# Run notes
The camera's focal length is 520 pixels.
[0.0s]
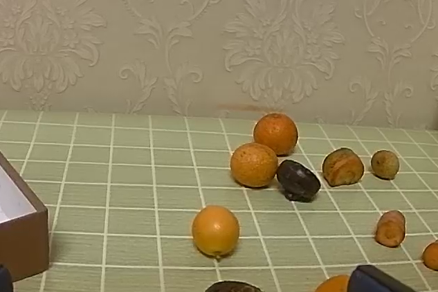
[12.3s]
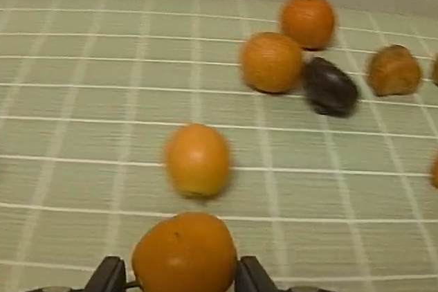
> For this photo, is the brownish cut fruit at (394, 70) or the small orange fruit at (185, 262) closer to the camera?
the small orange fruit
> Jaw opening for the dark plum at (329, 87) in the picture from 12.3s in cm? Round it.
4 cm
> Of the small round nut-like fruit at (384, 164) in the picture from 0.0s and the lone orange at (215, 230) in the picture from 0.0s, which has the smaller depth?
the lone orange
